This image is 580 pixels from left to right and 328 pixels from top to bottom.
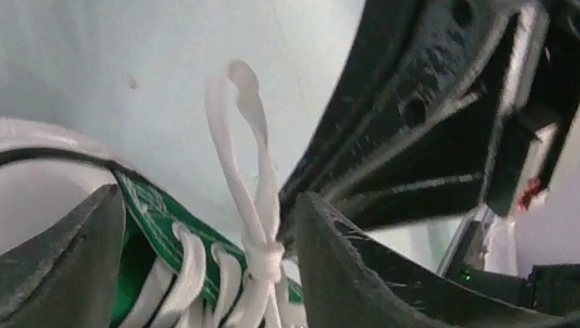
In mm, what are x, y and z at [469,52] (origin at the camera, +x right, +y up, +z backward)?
(46, 29, -145)

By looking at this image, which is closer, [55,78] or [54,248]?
[54,248]

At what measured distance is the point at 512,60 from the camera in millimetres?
151

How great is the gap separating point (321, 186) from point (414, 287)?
0.102 m

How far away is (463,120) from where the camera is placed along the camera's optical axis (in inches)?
7.17

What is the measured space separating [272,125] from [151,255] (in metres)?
0.150

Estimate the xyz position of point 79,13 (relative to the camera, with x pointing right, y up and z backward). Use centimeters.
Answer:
(-7.6, 5.5, -18.6)

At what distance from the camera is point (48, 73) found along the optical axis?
177mm

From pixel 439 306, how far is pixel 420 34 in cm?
9.9

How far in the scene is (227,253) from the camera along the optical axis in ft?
0.607

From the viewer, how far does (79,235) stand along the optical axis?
10.5 centimetres

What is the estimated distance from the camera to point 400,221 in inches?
8.33

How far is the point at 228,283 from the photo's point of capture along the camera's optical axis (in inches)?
7.10

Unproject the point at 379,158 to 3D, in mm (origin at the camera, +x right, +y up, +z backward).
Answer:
(27, 2, -176)

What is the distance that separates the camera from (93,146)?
0.158 metres

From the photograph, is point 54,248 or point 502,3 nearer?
point 54,248

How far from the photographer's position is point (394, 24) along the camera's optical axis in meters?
0.164

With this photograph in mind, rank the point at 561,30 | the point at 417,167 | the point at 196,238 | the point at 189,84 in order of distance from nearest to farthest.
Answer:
the point at 561,30 → the point at 196,238 → the point at 417,167 → the point at 189,84

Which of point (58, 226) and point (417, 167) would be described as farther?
point (417, 167)

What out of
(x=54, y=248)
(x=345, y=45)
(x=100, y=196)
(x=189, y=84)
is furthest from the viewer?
(x=345, y=45)

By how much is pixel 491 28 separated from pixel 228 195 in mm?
161

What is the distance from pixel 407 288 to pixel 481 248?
2.011ft
